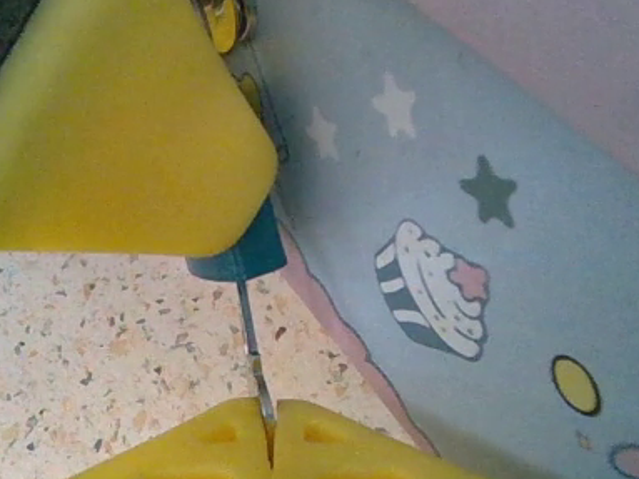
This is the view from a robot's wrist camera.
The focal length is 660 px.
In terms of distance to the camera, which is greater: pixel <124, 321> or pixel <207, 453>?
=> I think pixel <124, 321>.
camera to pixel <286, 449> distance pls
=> 77 millimetres from the camera.
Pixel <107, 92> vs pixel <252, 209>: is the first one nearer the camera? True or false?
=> true
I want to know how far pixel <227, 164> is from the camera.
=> Estimated at 74 millimetres.
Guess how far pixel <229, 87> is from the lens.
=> 70 millimetres.
